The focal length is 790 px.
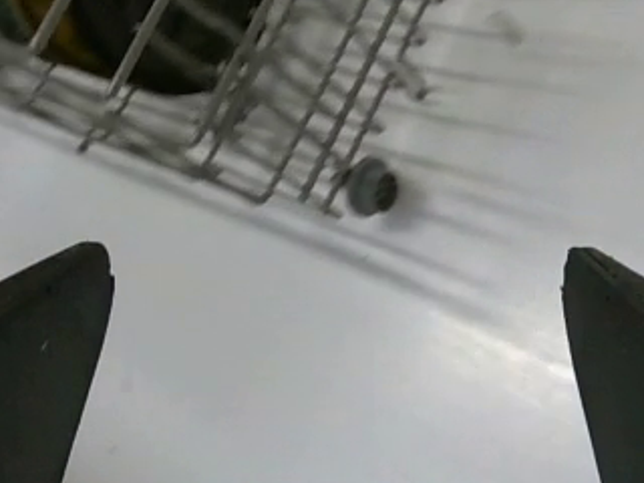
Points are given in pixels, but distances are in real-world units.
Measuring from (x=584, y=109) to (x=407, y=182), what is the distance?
110 millimetres

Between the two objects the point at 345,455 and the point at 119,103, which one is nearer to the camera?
the point at 345,455

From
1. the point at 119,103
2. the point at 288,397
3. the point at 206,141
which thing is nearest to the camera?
the point at 288,397

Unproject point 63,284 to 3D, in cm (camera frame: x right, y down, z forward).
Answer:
(-4.1, 0.7, 13.0)

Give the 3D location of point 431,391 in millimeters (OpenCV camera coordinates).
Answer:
(58, 78, 421)

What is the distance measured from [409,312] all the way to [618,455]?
32.3 cm

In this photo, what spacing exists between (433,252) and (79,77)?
37.8 centimetres

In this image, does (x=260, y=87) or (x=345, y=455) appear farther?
(x=260, y=87)

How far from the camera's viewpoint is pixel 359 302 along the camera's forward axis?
0.461m

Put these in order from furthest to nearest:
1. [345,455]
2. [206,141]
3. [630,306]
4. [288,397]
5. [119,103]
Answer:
[119,103]
[206,141]
[288,397]
[345,455]
[630,306]

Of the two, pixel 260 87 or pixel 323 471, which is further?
pixel 260 87

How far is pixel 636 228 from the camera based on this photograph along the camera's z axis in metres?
0.386

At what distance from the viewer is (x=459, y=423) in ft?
1.338

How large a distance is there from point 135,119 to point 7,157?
0.156 m

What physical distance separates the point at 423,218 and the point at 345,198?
4.7 centimetres

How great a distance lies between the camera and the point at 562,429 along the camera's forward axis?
14.92 inches

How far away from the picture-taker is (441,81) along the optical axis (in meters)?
0.476

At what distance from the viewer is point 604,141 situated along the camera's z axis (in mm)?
408

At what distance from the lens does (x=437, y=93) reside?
0.475 m

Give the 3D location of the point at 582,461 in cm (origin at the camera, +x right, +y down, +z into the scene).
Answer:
(12.1, 10.1, 37.0)

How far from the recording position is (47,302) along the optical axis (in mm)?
125

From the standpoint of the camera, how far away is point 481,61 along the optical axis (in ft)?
1.523

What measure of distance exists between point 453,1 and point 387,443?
0.272 meters
